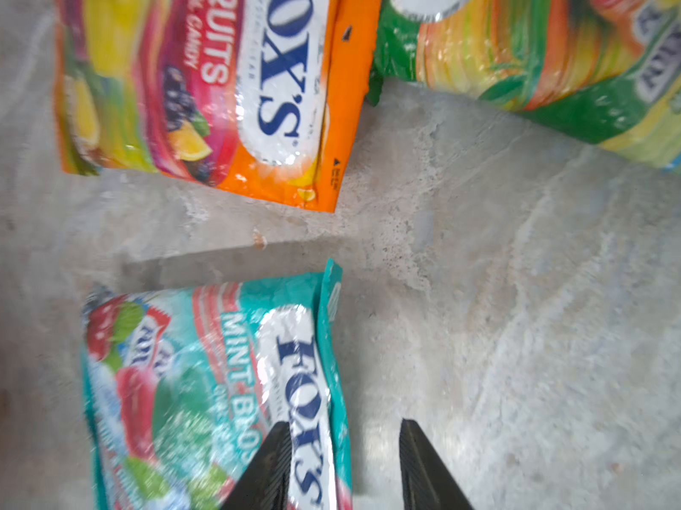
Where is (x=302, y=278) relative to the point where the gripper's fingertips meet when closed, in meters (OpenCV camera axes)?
(-0.017, -0.046, 0.040)

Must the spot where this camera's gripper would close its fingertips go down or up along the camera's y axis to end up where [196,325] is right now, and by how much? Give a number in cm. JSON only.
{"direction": "up", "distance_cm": 2.6}

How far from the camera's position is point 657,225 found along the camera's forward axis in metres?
0.12

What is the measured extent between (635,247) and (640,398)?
0.06 meters

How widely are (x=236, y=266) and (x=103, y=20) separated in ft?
0.37

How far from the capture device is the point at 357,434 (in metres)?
0.15

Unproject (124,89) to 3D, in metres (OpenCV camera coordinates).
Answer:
(-0.095, -0.068, 0.132)

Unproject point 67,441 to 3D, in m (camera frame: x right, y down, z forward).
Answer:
(-0.185, 0.119, 0.188)

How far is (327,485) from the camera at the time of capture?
0.418 feet

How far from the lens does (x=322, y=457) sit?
12.8 centimetres

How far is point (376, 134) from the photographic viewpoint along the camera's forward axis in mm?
146

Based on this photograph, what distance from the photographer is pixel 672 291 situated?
121 millimetres

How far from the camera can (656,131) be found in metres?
0.10

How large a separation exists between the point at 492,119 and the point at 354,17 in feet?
0.24

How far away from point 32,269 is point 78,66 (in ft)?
0.43

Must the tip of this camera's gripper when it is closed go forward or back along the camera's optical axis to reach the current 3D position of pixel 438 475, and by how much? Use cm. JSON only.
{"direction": "back", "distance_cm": 2.7}

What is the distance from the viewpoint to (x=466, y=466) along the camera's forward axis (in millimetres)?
137

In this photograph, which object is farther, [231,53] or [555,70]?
[231,53]

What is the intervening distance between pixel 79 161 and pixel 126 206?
2.9cm

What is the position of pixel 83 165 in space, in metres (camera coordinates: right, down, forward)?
(-0.137, -0.044, 0.158)

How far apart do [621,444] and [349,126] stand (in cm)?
18.1

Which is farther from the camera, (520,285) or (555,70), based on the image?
(520,285)

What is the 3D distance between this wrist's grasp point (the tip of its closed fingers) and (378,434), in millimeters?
68

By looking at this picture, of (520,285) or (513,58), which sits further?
(520,285)

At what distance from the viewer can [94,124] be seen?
0.460ft
